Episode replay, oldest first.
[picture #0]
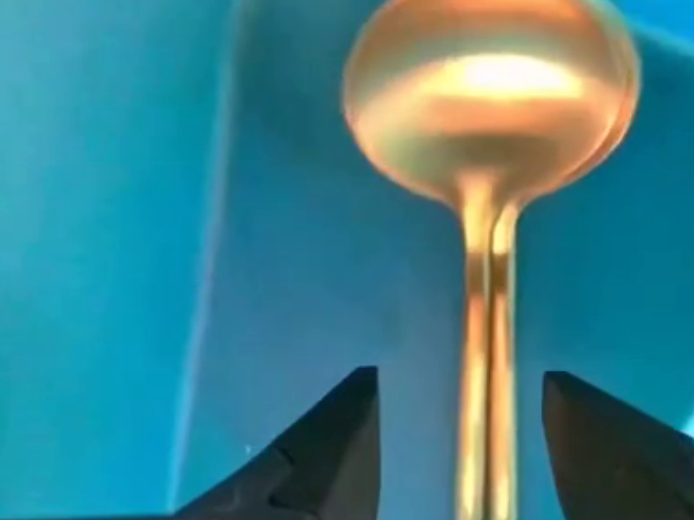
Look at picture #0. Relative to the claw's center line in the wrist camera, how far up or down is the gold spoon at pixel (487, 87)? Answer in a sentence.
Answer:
Viewed through the wrist-mounted camera, the gold spoon at pixel (487, 87) is displaced vertically from the gripper's boresight by 5.3 cm up.
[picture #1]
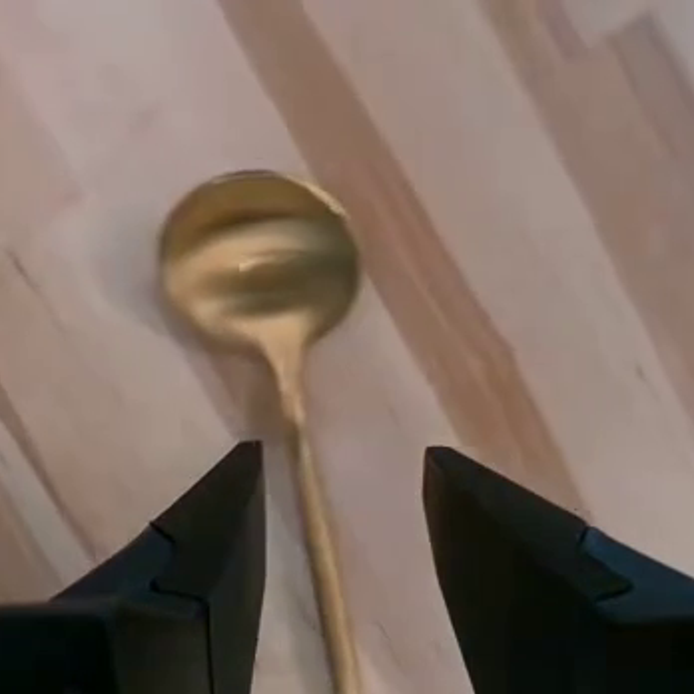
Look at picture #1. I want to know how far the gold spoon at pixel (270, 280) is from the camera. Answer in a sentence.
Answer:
The gold spoon at pixel (270, 280) has a depth from the camera of 13.4 cm.
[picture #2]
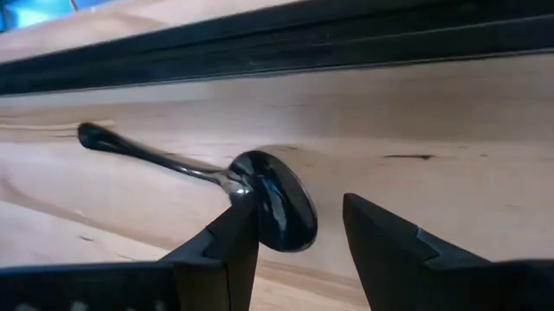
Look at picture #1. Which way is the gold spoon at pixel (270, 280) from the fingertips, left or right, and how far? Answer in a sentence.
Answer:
The arm's lateral step to align the jaws with the gold spoon at pixel (270, 280) is 1.7 cm left.
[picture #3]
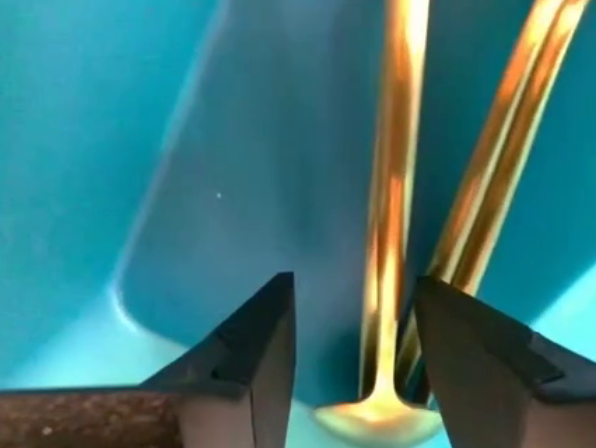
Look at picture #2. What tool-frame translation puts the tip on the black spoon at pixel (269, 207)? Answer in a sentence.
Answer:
Relative to the jaws and in their own frame, the black spoon at pixel (269, 207) is 1.6 cm left, 0.4 cm down and 0.3 cm forward.
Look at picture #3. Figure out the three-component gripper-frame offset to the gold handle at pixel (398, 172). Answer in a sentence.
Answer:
In gripper coordinates, the offset from the fingertips to the gold handle at pixel (398, 172) is 0.5 cm right, 3.0 cm up and 0.1 cm back.
